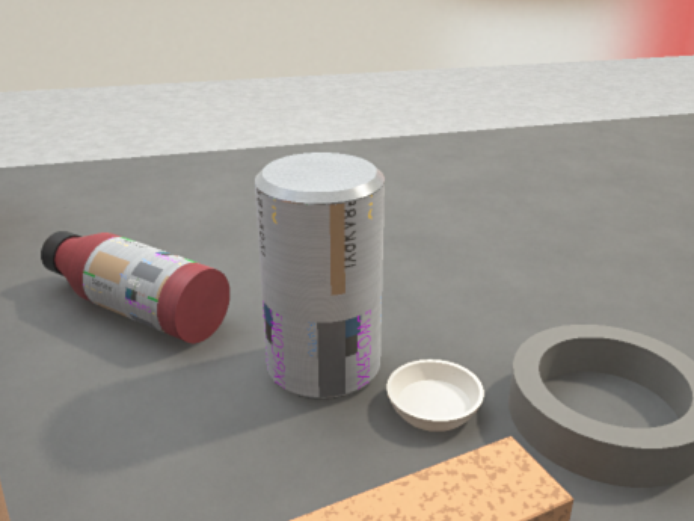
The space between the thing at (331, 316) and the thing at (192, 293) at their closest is 5 cm.
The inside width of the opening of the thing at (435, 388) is 5 cm.
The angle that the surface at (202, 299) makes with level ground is 90 deg.
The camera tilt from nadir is 62 deg.
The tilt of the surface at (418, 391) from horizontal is 0 deg.
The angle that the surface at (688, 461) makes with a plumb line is 0 deg.
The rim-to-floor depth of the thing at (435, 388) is 1 cm.
